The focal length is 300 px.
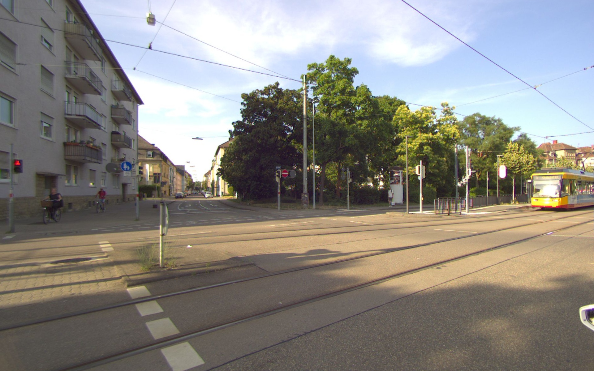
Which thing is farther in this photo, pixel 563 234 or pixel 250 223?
pixel 250 223

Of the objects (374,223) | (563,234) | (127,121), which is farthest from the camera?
(127,121)

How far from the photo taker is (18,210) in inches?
669

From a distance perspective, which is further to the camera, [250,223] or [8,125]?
[8,125]

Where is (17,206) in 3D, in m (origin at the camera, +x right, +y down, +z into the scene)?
(-15.69, 1.02, 16.96)

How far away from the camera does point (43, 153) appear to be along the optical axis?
1973 cm

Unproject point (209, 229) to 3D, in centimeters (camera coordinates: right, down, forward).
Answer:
(-339, 151, 1155)

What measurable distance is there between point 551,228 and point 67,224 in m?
20.7

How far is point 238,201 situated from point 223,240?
1164 inches

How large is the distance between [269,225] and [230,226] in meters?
1.61

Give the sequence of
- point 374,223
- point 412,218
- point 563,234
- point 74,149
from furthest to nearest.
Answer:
point 74,149, point 412,218, point 374,223, point 563,234

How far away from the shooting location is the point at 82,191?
86.6 feet

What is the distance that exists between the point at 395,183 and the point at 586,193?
17148 millimetres

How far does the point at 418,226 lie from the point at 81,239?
11.5 metres

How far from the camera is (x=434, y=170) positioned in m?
37.7

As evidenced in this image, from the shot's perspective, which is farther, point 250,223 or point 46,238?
point 250,223

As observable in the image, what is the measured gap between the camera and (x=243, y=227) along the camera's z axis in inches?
471

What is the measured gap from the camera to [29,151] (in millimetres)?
18125

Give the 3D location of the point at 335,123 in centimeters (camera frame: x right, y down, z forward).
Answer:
(289, -491, 2436)

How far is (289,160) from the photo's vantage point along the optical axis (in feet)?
102

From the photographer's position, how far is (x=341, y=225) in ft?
41.1

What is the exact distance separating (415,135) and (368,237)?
31.4 metres

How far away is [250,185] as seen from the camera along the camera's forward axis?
35.4 m
